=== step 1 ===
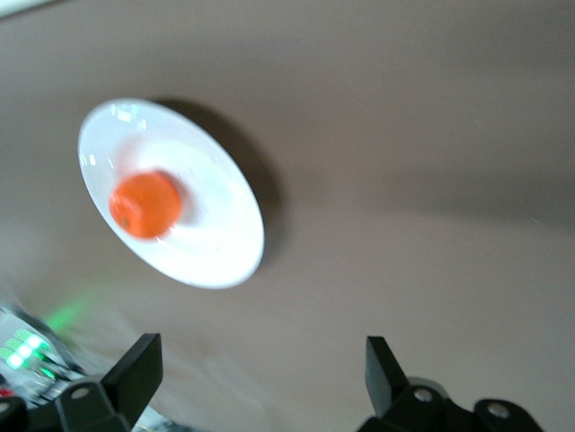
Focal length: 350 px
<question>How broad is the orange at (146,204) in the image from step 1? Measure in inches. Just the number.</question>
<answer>3.0</answer>
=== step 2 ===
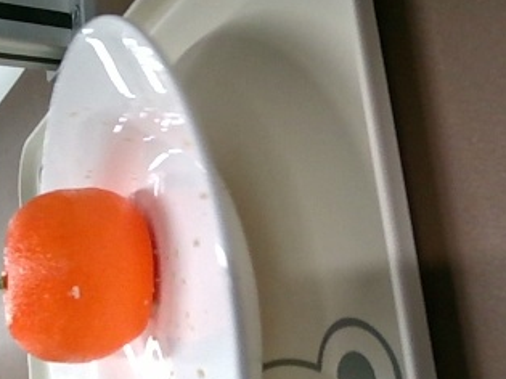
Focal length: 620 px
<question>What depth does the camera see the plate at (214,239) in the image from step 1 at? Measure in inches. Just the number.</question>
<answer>16.2</answer>
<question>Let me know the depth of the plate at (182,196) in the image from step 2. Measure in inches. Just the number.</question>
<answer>8.7</answer>
